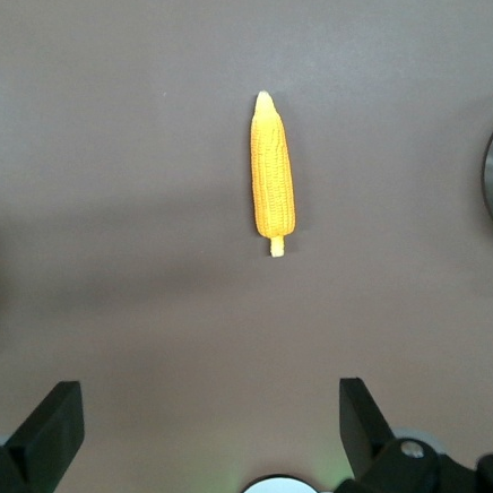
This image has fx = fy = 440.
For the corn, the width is 4.6cm.
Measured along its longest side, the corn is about 20.8cm.
